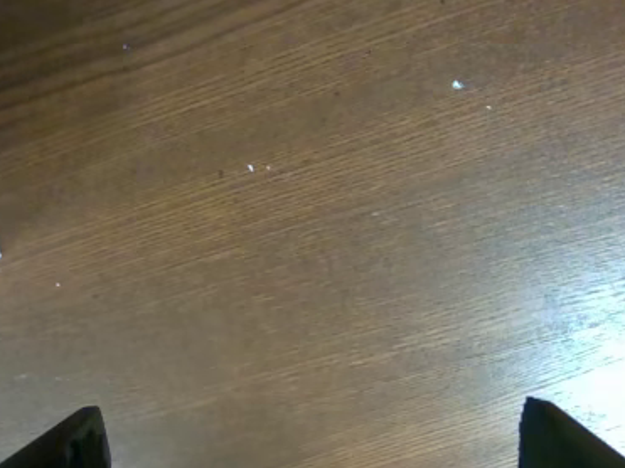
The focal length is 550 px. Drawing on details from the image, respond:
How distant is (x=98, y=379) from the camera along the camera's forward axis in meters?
0.300

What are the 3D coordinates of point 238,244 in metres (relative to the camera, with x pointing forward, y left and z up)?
(0.285, 0.039, -0.006)

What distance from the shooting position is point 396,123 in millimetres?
272

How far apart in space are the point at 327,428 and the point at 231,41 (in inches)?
8.25

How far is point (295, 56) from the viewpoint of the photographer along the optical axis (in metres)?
0.269

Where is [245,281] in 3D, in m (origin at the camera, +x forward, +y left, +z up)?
(0.288, 0.036, -0.025)

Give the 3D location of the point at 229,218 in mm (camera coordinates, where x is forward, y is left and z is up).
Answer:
(283, 43, 8)

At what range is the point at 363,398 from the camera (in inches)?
11.62

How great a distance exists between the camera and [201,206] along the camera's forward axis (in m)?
0.283

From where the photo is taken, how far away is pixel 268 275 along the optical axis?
11.29 inches

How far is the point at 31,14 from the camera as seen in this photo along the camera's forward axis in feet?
0.891

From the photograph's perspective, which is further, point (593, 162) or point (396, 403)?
point (396, 403)

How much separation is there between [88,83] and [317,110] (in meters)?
0.118

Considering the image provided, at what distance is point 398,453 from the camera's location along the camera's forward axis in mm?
299

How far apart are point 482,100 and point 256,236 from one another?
131 millimetres

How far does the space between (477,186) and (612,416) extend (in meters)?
0.143

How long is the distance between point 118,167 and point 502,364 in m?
0.226

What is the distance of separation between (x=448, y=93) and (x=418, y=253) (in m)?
0.080

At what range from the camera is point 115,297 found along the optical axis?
293mm
